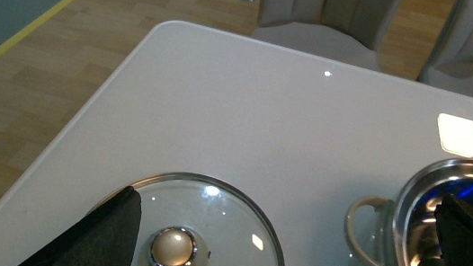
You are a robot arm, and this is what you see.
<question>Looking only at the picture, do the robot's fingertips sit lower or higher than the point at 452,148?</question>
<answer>The robot's fingertips are lower in the picture.</answer>
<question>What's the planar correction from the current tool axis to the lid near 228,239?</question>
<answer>Move the gripper 38mm to the left and 260mm down.</answer>
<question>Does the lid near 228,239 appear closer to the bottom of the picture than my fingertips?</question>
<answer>Yes.</answer>
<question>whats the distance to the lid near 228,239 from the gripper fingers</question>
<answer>345mm in a straight line.</answer>
